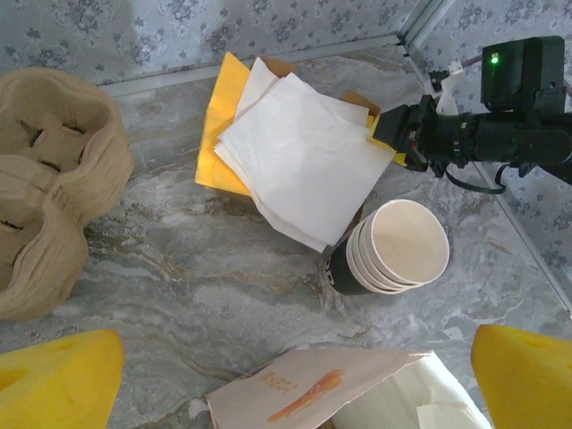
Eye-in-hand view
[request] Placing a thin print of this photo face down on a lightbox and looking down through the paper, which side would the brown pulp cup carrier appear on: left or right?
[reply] right
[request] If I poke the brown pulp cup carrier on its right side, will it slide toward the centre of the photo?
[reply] no
